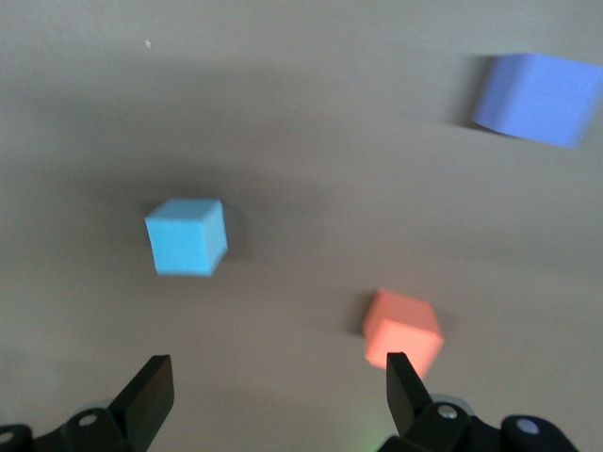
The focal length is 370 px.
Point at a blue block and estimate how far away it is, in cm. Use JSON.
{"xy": [541, 98], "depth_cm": 27.8}
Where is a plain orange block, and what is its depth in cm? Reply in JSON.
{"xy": [400, 324], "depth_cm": 38.7}
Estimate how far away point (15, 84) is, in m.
0.371
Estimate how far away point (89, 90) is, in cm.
36.9
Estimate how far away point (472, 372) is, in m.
0.475
